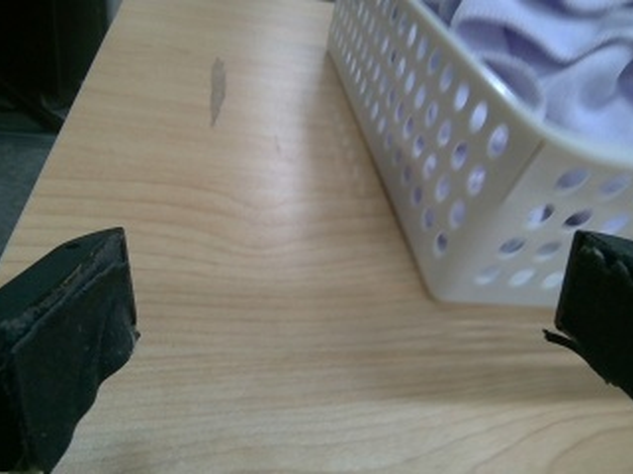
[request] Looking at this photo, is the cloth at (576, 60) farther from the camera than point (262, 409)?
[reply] yes
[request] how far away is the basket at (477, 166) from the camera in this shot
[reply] 14.9 centimeters
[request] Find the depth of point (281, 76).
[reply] 29.6 centimeters
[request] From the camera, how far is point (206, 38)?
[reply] 31.1 centimeters
